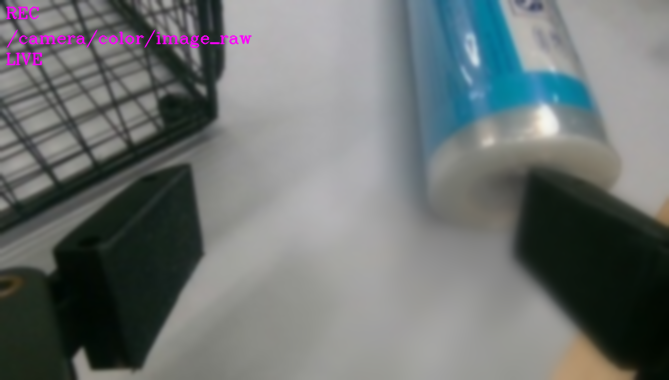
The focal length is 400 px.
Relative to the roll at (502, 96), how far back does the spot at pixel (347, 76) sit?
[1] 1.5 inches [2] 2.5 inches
[2] 2.5 inches
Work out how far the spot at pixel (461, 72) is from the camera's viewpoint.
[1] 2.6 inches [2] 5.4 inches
[2] 5.4 inches
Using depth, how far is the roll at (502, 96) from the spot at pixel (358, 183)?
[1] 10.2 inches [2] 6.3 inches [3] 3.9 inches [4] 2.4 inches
[4] 2.4 inches
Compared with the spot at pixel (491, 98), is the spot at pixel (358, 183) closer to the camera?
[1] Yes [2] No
[2] No
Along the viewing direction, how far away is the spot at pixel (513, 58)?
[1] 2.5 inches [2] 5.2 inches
[2] 5.2 inches
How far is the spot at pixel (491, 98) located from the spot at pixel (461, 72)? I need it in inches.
0.7 inches
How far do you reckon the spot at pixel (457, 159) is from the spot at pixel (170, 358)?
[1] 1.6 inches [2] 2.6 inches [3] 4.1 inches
[3] 4.1 inches
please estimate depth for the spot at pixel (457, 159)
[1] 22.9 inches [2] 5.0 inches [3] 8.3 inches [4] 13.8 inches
[2] 5.0 inches
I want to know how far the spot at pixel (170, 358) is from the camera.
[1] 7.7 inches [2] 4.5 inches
[2] 4.5 inches
